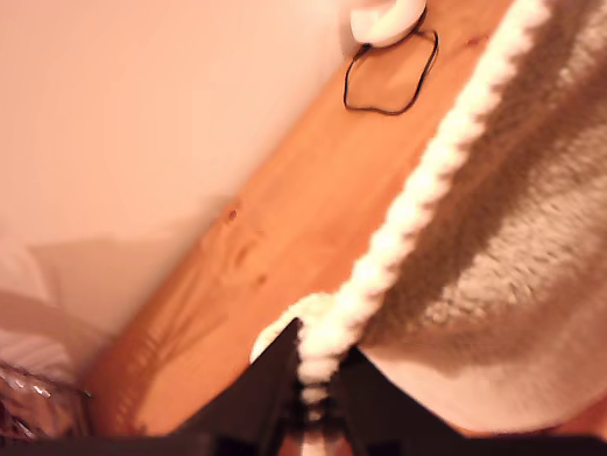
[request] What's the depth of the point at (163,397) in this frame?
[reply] 54.3 centimeters
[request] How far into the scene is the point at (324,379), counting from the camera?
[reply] 10.4 centimeters
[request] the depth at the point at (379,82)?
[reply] 58.1 centimeters
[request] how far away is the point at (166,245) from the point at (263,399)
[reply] 57.8 centimeters
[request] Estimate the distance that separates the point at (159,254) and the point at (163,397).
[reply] 17.8 centimeters
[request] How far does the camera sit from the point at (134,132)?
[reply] 56.6 centimeters
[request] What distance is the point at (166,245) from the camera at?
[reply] 64.5 centimeters
